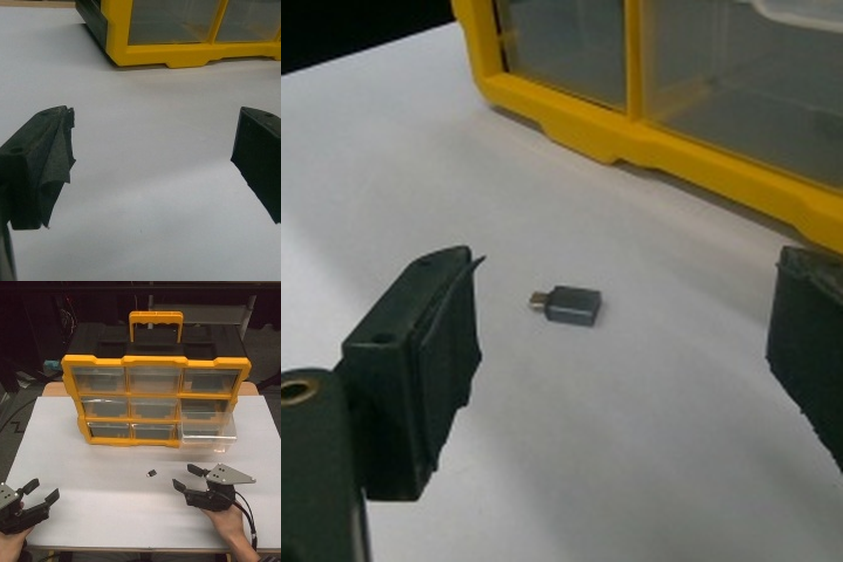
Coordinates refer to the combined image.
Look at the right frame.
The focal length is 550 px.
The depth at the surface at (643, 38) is 24.6 centimetres.
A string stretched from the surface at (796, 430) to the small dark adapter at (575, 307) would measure 8.5 centimetres.
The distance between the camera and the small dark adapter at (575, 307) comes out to 20.2 centimetres.
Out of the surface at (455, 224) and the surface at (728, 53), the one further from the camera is the surface at (455, 224).
